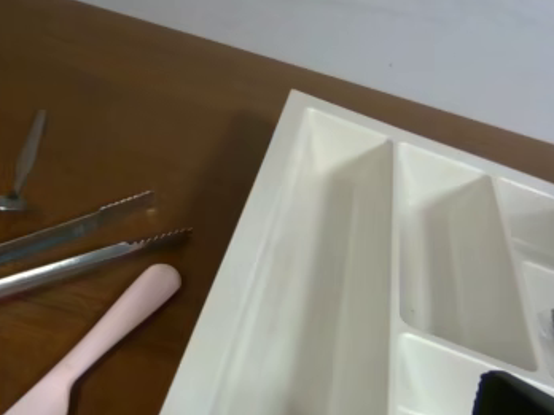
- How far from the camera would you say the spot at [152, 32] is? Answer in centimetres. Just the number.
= 55.9
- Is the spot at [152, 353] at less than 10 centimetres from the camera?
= no
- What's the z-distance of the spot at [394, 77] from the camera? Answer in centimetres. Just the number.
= 61.0
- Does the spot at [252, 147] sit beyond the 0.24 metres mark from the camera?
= yes
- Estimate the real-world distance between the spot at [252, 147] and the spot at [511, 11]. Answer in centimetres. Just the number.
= 32.8
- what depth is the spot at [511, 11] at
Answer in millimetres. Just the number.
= 562
